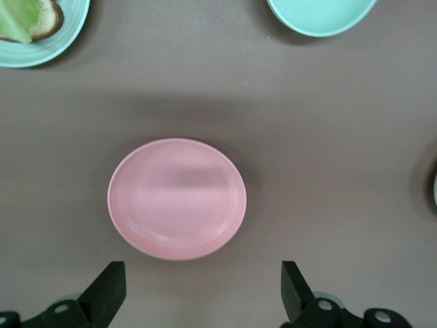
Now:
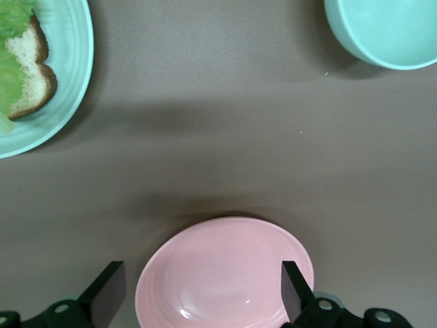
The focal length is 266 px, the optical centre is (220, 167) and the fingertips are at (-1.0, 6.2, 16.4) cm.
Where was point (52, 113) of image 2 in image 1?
[58, 40]
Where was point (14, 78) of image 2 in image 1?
[33, 8]
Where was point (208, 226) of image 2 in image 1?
[170, 143]
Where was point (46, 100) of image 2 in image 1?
[54, 30]
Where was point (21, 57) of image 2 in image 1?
out of view
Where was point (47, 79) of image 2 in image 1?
[56, 13]
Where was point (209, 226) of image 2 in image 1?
[171, 143]
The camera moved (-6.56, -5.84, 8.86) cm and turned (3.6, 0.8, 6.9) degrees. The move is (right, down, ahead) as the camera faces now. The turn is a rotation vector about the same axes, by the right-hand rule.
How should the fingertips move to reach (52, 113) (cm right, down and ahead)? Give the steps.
Same point in image 1: (58, 40)
Lens distortion: small
Corrected for the turn = (58, 40) rotated by (-3.6, -0.8, -6.9) degrees = (44, 79)
Shift in y = 79 - 113 = -34 px
Pixels from centre = 79 - 167 = -88 px
Depth = (focal length · move down - pixels from centre · move ahead) / shift = (266 · (-5.84) - (-88) · 8.86) / (-34) = (-1553.44 - (-779.68)) / (-34) = -773.76 / (-34) = 22.8 cm
Right of the camera ≈ -14.6 cm
Down from the camera ≈ -4.6 cm
Offset = (right, down, depth) - fingertips = (-14.6, -4.6, 22.8) - (-1.0, 6.2, 16.4) = (-13.6, -10.8, 6.4) cm
Between the fingers? no
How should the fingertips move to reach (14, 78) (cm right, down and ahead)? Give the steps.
Same point in image 1: (33, 8)
Lens distortion: small
Corrected for the turn = (33, 8) rotated by (-3.6, -0.8, -6.9) degrees = (17, 51)
Shift in y = 51 - 78 = -27 px
Pixels from centre = 51 - 167 = -116 px
Depth = (focal length · move down - pixels from centre · move ahead) / shift = (266 · (-5.84) - (-116) · 8.86) / (-27) = (-1553.44 - (-1027.76)) / (-27) = -525.68 / (-27) = 19.5 cm
Right of the camera ≈ -15.4 cm
Down from the camera ≈ -6.6 cm
Offset = (right, down, depth) - fingertips = (-15.4, -6.6, 19.5) - (-1.0, 6.2, 16.4) = (-14.4, -12.8, 3.1) cm
Between the fingers? no
